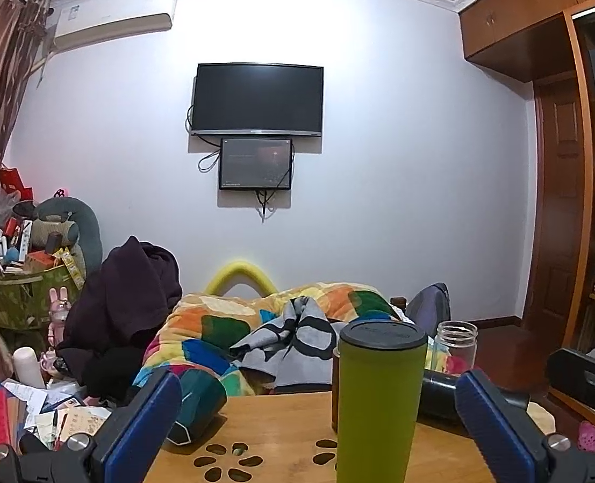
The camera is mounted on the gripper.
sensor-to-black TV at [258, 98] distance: 1.8 metres
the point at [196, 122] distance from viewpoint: 1.7 metres
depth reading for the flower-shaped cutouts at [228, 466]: 0.3 metres
